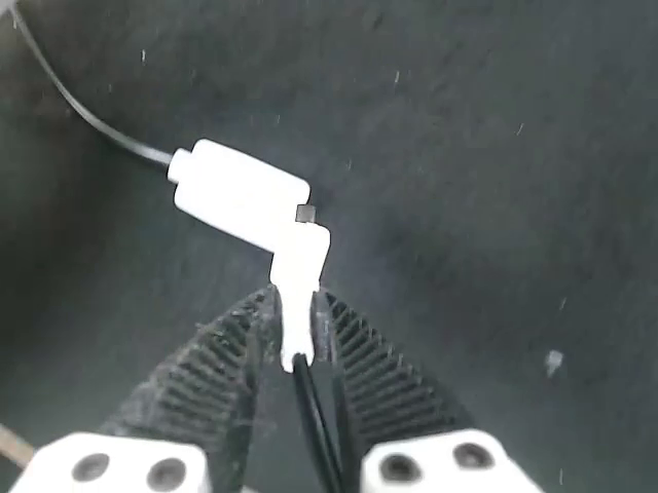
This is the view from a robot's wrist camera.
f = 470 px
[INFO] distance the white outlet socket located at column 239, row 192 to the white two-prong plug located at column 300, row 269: 6.5cm.
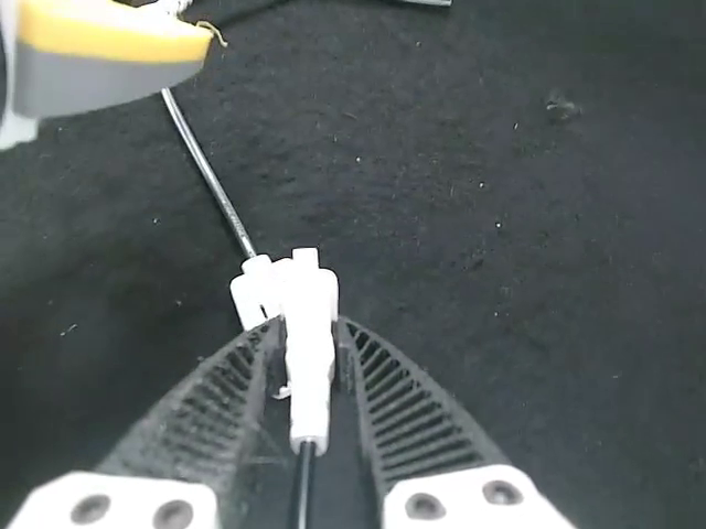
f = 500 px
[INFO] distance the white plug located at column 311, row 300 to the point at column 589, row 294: 15.7cm.
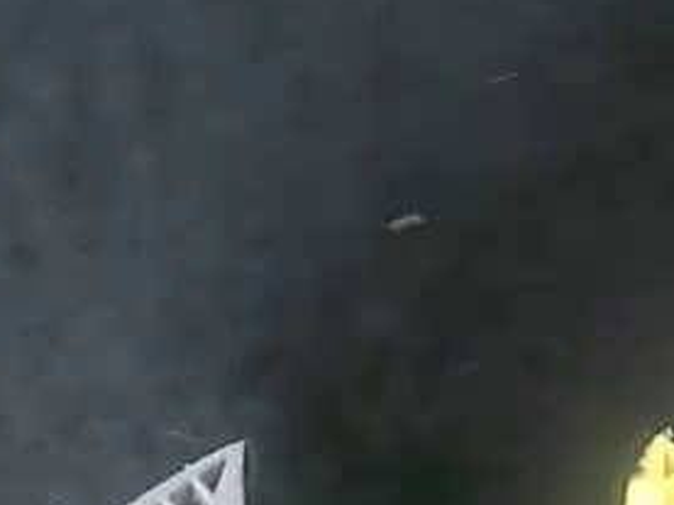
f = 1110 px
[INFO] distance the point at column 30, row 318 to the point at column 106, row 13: 4.1cm.
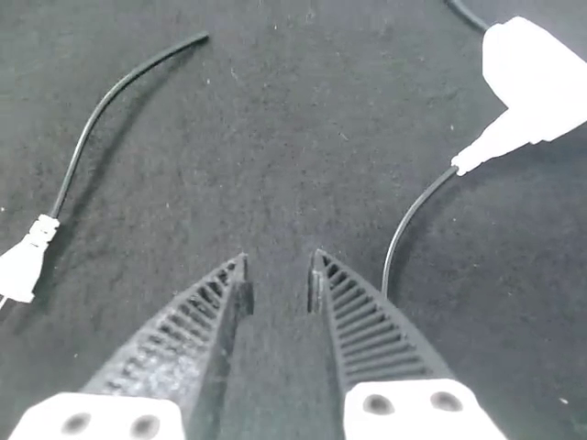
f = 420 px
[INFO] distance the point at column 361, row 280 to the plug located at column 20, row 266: 16.2cm.
